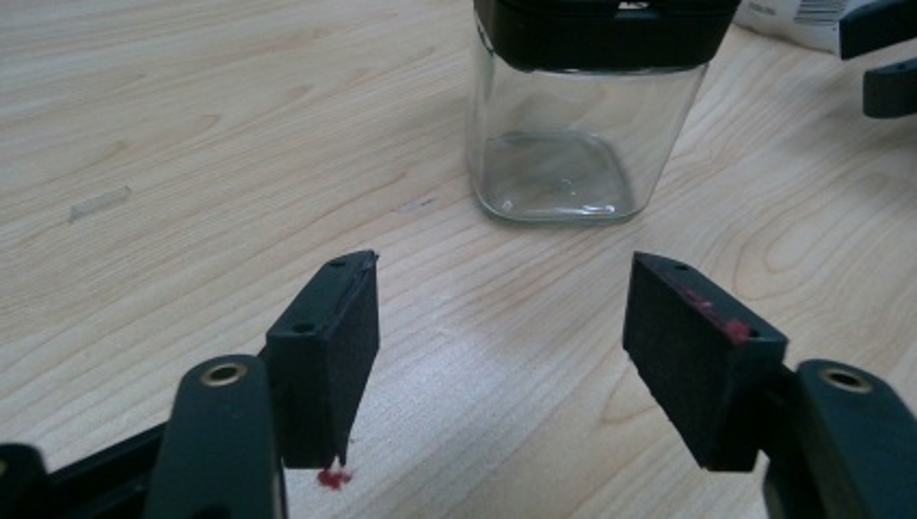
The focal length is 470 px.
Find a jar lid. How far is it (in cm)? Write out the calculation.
Location: (548, 35)
Edges: (487, 35), (723, 35)
Size in pixels = 723 − 487 = 236 px
True size ≈ 7.1 cm
Depth = focal length × true size ÷ size in pixels = 470 × 7.1 ÷ 236 = 14.1 cm
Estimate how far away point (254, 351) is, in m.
0.146
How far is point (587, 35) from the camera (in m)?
0.130
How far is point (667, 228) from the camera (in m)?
0.191
